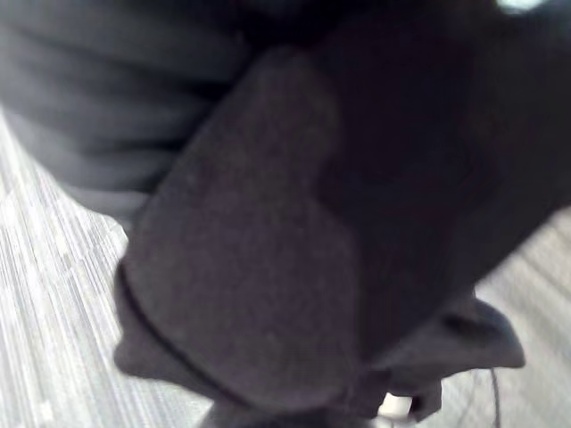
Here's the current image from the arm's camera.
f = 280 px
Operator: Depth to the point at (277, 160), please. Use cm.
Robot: 7.3 cm
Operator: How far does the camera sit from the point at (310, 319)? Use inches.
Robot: 3.0 in
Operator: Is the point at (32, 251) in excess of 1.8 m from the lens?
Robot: no
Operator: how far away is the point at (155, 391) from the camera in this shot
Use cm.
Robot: 62.7 cm
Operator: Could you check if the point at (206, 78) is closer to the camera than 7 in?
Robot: yes
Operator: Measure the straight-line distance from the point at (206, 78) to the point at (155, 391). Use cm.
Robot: 72.9 cm
